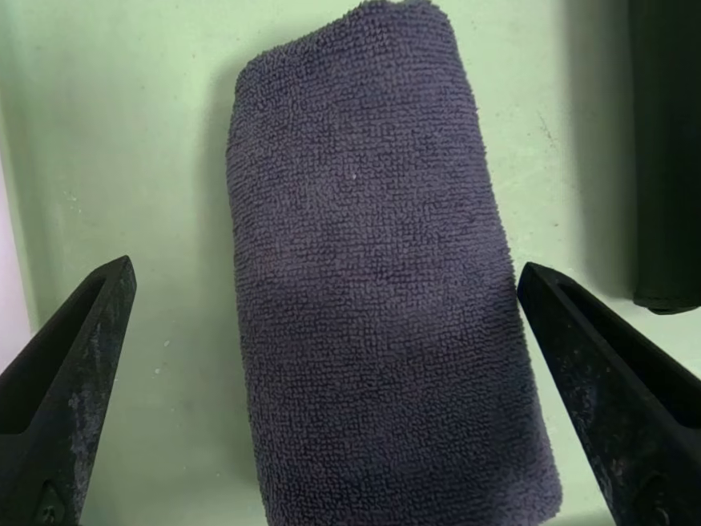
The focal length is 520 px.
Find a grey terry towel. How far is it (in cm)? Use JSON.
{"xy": [401, 443], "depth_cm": 11.5}
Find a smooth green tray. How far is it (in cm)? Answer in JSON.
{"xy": [113, 70], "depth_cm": 15.6}
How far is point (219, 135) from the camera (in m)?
0.156
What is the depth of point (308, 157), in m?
0.115
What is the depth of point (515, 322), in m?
0.120
